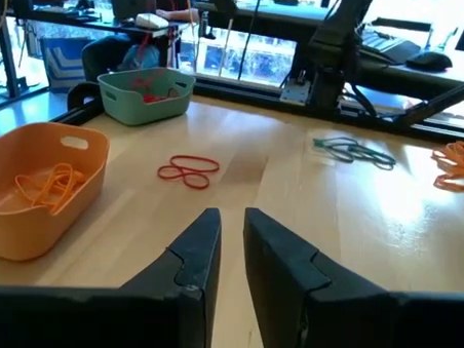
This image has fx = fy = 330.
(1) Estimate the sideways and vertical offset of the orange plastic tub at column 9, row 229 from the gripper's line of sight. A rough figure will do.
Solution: 0.15 m to the left / 0.07 m down.
